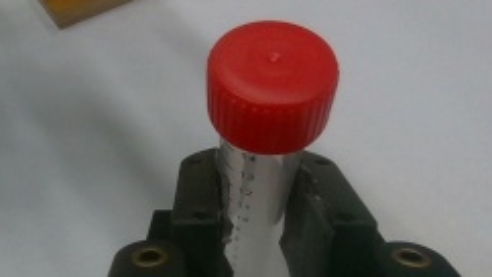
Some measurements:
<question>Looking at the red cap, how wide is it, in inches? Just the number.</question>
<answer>0.6</answer>
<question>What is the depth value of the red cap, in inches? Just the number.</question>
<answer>2.2</answer>
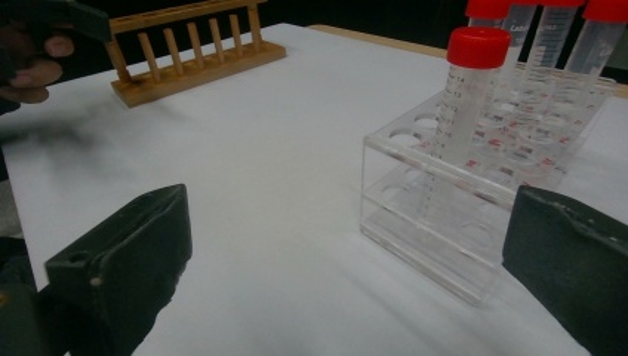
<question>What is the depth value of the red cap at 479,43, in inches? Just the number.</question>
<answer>4.5</answer>
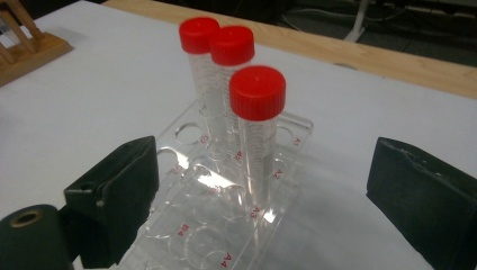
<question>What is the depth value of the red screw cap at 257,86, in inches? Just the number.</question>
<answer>3.3</answer>
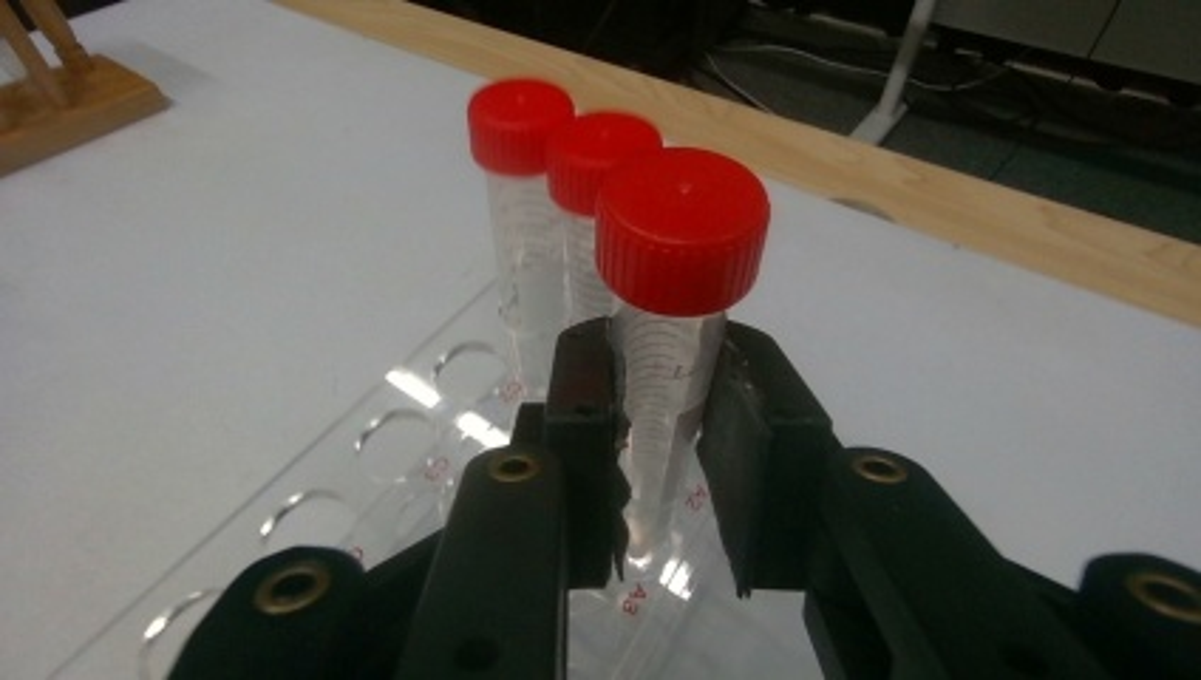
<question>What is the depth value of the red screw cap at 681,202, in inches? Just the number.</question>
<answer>2.4</answer>
